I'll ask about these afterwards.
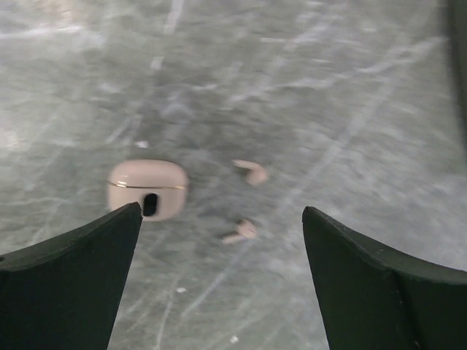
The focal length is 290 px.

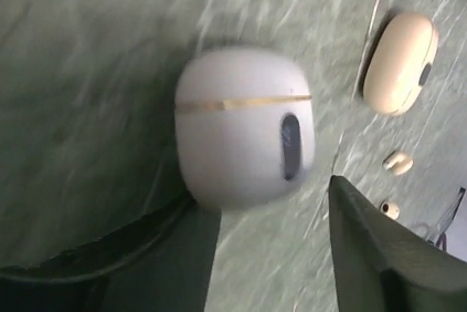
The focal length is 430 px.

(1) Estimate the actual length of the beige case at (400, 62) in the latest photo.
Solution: about 2.0 inches
